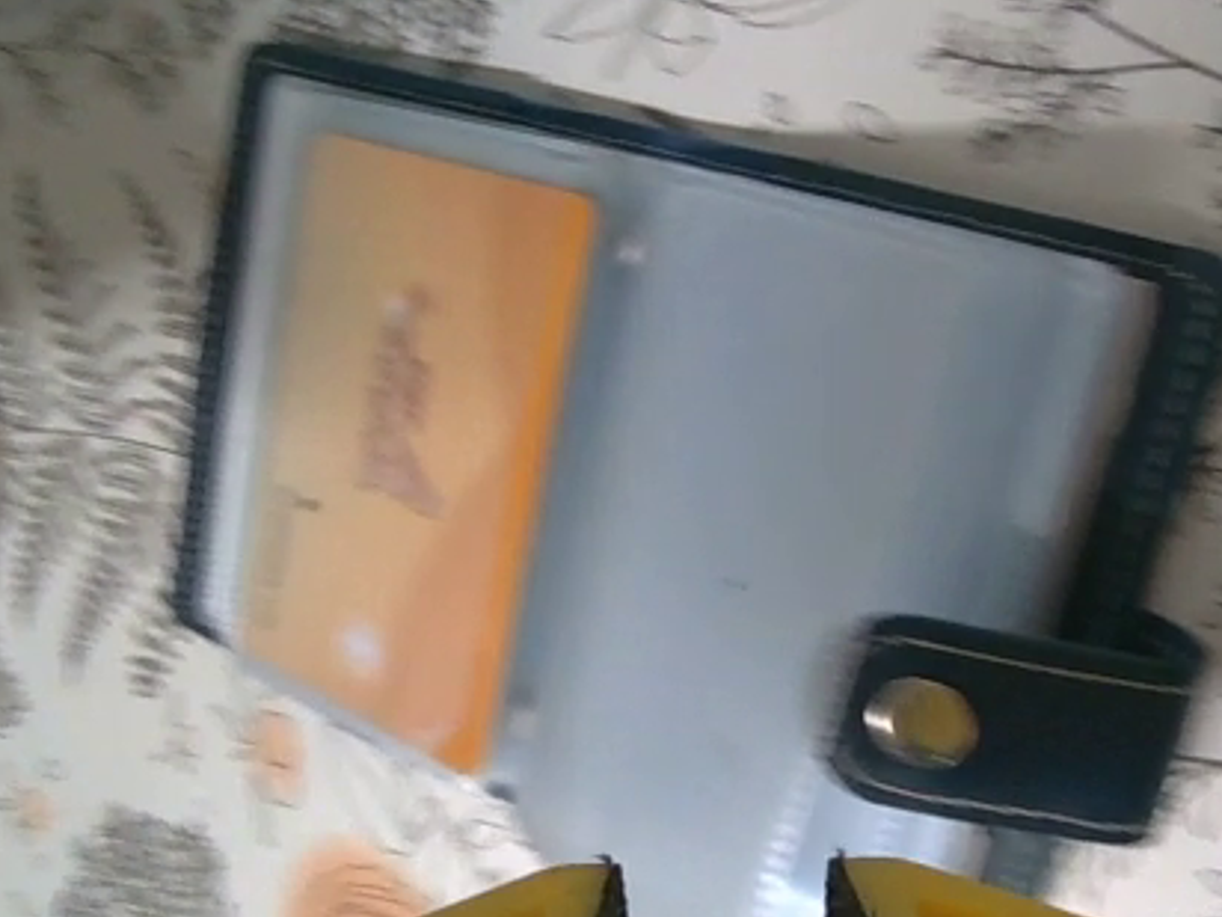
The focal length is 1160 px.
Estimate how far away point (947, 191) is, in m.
0.14
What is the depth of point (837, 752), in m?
0.12
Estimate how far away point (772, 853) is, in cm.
15.3
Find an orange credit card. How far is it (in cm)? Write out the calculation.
Location: (440, 277)
Opposite edges: (347, 710), (459, 164)
Apparent size = √((459 - 347)² + (710 - 164)²) = 557 px
True size ≈ 8.8 cm
Distance = focal length × true size / apparent size = 1160 × 8.8 / 557 = 18.3 cm
